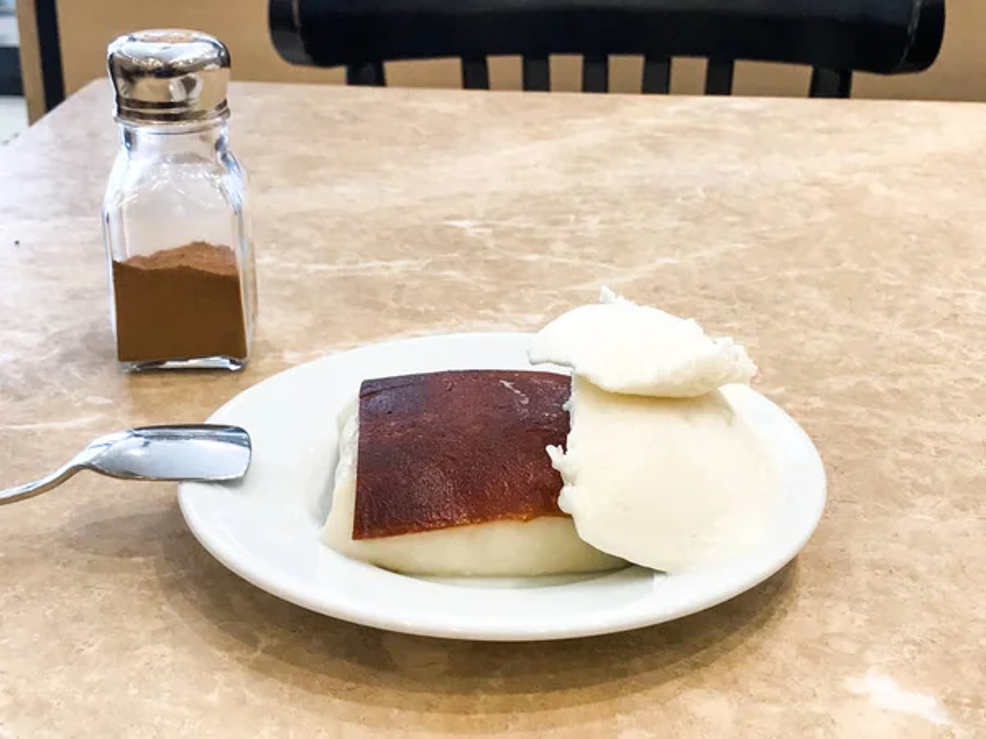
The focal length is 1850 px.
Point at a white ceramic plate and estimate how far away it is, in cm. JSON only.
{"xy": [451, 610], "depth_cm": 51.6}
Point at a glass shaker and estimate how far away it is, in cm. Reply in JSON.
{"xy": [176, 209], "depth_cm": 70.1}
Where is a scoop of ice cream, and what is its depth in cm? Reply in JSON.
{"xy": [664, 478], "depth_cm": 54.2}
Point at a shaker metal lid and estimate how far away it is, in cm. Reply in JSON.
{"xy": [170, 76], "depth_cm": 65.7}
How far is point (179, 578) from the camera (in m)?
0.57
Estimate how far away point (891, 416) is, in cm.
68.5
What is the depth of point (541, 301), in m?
0.80
